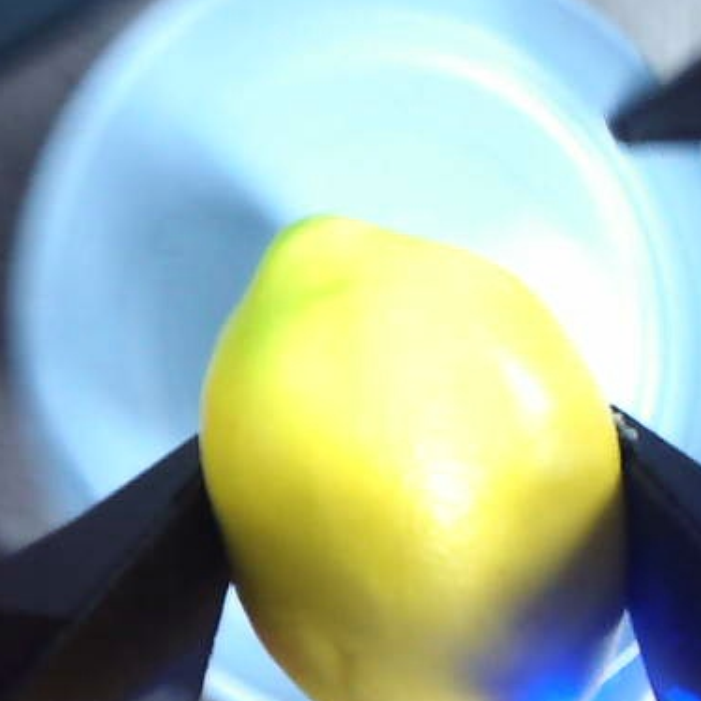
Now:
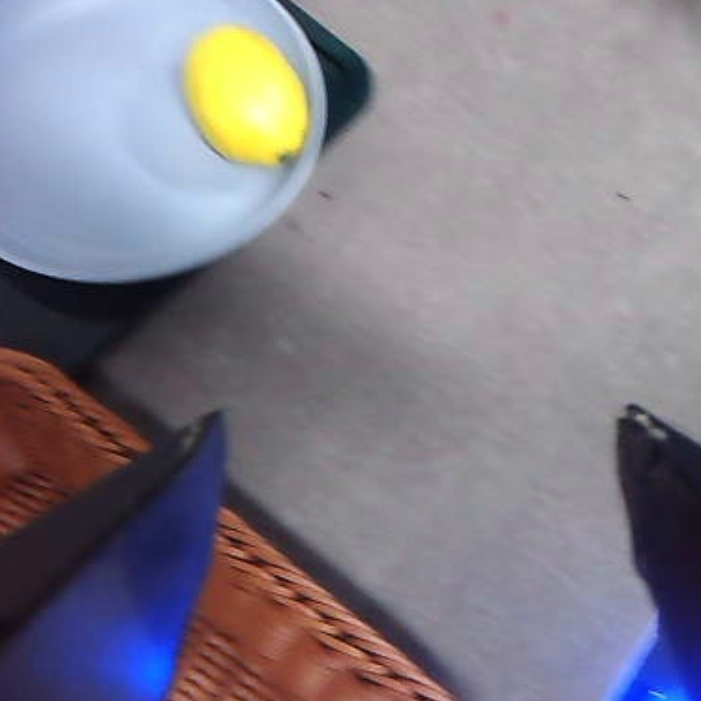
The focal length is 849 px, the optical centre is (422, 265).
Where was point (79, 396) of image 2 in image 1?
out of view
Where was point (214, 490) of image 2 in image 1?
on the gripper
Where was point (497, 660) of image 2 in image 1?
out of view
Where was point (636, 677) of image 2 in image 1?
on the gripper
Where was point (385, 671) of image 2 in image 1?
out of view
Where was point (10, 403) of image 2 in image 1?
out of view
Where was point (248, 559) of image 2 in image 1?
on the gripper
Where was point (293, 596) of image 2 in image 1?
on the gripper
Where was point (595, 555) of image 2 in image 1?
on the gripper
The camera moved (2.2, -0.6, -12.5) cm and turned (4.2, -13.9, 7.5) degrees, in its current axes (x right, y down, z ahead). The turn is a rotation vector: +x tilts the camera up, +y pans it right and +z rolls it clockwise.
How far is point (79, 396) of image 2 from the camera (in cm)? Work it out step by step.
Same point in image 1: out of view, so can't triangulate
Depth by eye ≈ 35.0 cm
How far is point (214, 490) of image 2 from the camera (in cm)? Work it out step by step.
Same point in image 1: it moves with the camera, so can't triangulate
Depth by eye ≈ 9.9 cm
